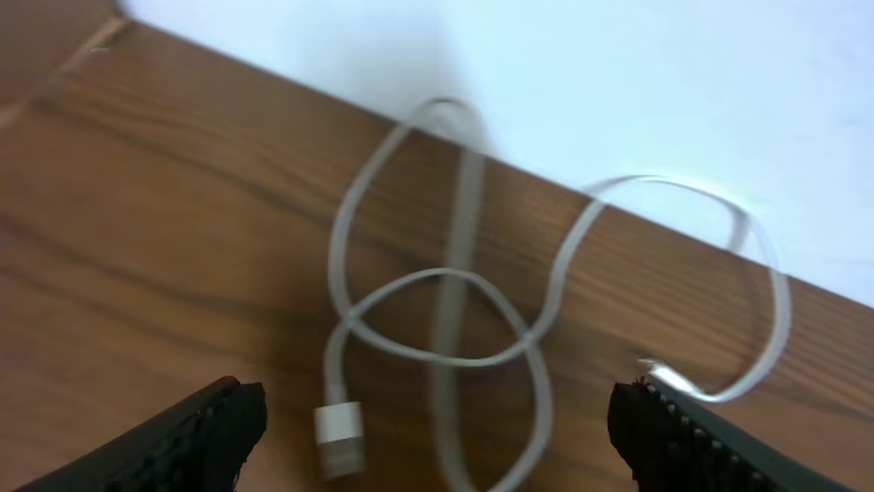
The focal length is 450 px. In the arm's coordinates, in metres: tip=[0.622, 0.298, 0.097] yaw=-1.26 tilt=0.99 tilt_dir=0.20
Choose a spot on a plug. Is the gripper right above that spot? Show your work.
Plug: at (337, 417)
Where the gripper would land: (397, 451)
Error right in the picture ~ -0.025 m
Error up in the picture ~ 0.012 m
Picture right, in the arm's axes = (cos(yaw), sin(yaw)) = (cos(-1.26), sin(-1.26)) = (0.306, -0.952)
Picture up, in the arm's axes = (-sin(yaw), cos(yaw)) = (0.952, 0.306)
Move = error right * picture right + error up * picture up = -0.025 * (0.306, -0.952) + 0.012 * (0.952, 0.306) = (0.004, 0.027) m
Target = tip + move = (0.622, 0.298) + (0.004, 0.027) = (0.626, 0.325) m
Length of the move = sqrt(0.004**2 + 0.027**2) = 0.027 m
Lined up (within 0.02 m)? 0.027 >= 0.02, so no
